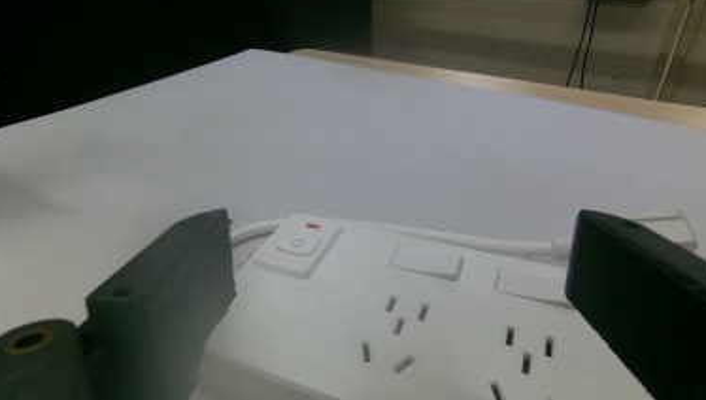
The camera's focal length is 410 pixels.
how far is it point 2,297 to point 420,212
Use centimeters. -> Straight line: 22.9 centimetres.
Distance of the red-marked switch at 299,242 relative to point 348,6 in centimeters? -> It comes to 135.4 centimetres.
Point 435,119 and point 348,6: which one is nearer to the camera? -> point 435,119
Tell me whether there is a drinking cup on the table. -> No, there is no drinking cup on the table.
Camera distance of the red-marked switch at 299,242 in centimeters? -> 19.1 centimetres, roughly.
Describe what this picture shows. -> Two dark gripper fingers are positioned over a white power strip with sockets, switches and a white cord, lying on a pale tabletop.
